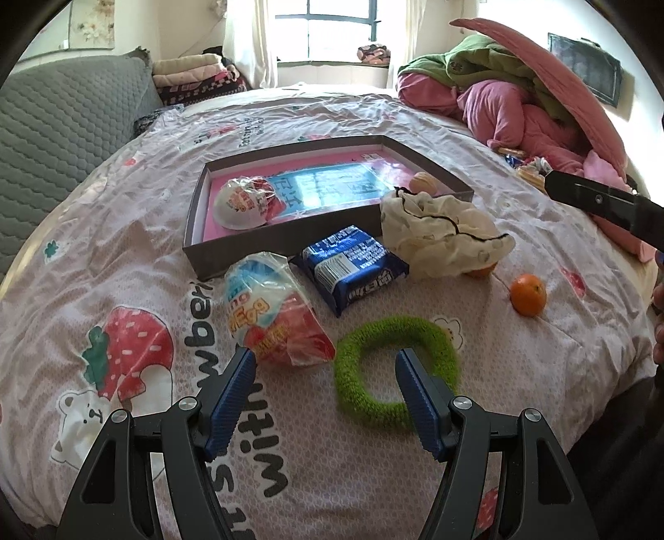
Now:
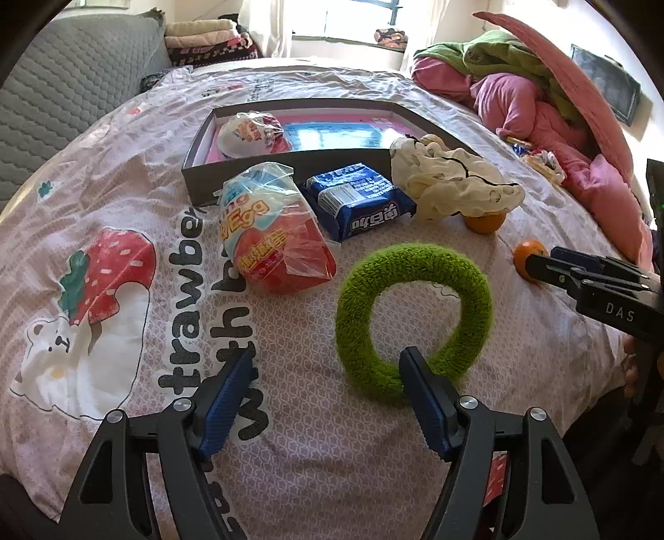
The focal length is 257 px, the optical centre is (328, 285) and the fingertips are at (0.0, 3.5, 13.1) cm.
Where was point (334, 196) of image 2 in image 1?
[329, 270]
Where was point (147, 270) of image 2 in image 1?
[166, 353]
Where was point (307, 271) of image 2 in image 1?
[309, 360]
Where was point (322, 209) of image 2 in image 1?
[319, 283]
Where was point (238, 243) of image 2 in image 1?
[245, 337]
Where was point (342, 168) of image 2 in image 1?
[336, 234]
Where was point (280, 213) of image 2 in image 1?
[280, 309]
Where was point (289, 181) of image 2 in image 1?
[284, 274]
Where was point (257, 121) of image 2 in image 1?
[249, 188]
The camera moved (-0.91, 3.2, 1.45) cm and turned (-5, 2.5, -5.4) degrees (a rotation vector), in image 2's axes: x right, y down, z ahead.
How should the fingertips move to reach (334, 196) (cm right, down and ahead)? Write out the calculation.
In image 1: (329, 270)
Lens distortion: too large to triangulate
Depth by eye ≈ 15.9 cm
Right of the camera ≈ 0.4 cm
Down from the camera ≈ -5.7 cm
From the fingertips = (right, down, depth) - fingertips = (0.4, -5.7, 15.9) - (0.0, 3.5, 13.1) = (0.4, -9.2, 2.8) cm
Between the fingers? no
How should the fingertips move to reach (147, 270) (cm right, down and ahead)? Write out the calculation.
In image 1: (166, 353)
Lens distortion: too large to triangulate
Depth by eye ≈ 13.0 cm
Right of the camera ≈ -11.1 cm
Down from the camera ≈ -0.9 cm
From the fingertips = (right, down, depth) - fingertips = (-11.1, -0.9, 13.0) - (0.0, 3.5, 13.1) = (-11.1, -4.4, -0.1) cm
Between the fingers? no
